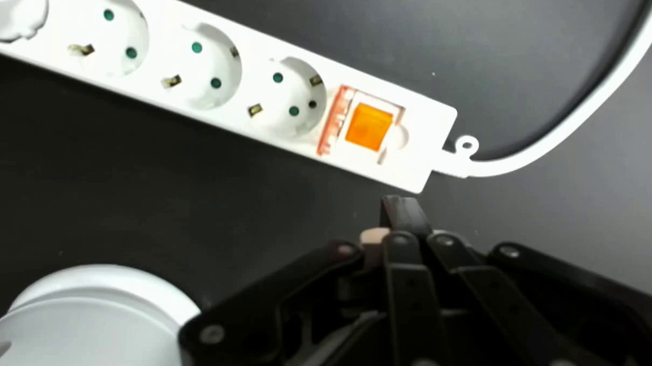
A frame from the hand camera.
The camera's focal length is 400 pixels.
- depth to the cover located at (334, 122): 8 in
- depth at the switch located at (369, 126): 8 in
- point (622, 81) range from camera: 9 in
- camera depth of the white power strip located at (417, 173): 8 in
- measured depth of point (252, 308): 4 in
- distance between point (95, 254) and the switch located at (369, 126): 8 in
